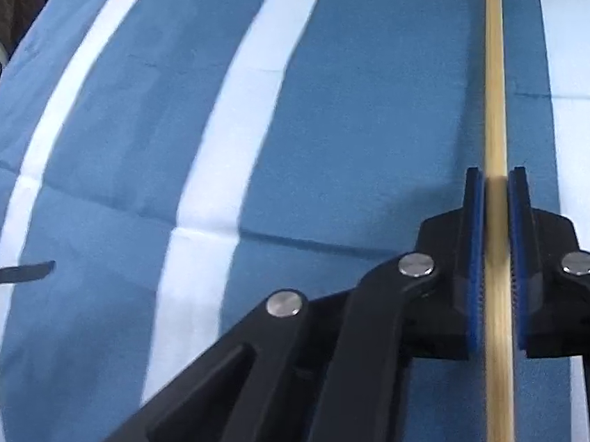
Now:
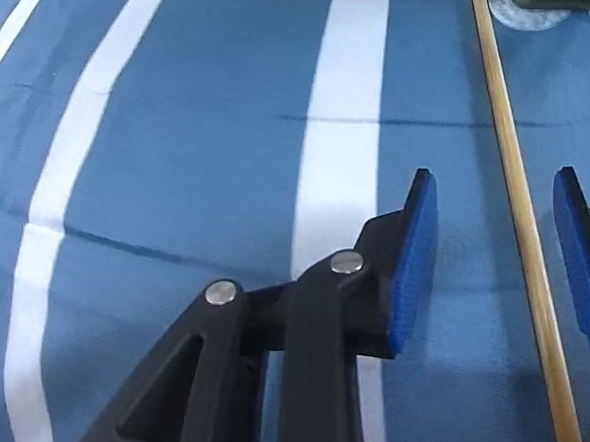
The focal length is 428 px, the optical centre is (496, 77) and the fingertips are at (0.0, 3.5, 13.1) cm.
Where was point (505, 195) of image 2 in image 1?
out of view
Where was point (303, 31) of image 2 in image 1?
[517, 8]
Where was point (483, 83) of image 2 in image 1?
out of view
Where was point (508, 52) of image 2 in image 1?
out of view
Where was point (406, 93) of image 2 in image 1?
out of view
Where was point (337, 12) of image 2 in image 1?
out of view
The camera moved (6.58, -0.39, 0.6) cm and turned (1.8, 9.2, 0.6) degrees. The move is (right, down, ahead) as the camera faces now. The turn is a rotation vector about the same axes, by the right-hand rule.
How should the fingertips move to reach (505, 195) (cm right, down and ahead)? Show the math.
Same point in image 1: out of view, so can't triangulate
Estimated depth ≈ 14.4 cm
Right of the camera = (x − centre x) × depth ÷ focal length = (505 − 496) × 14.4 ÷ 428 = 0.3 cm
Down from the camera = (y − centre y) × depth ÷ focal length = (195 − 77) × 14.4 ÷ 428 = 4.0 cm
From the fingertips = (right, down, depth) − fingertips = (0.3, 4.0, 14.4) − (0.0, 3.5, 13.1) = (0.3, 0.5, 1.3) cm
Between the fingers? maybe
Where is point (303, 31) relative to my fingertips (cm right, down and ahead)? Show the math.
Same point in image 1: (517, 8)
Lens distortion: too large to triangulate
Estimated depth ≈ 17.7 cm
Right of the camera ≈ -8.7 cm
Down from the camera ≈ -2.1 cm
From the fingertips = (right, down, depth) − fingertips = (-8.7, -2.1, 17.7) − (0.0, 3.5, 13.1) = (-8.7, -5.6, 4.6) cm
Between the fingers? no
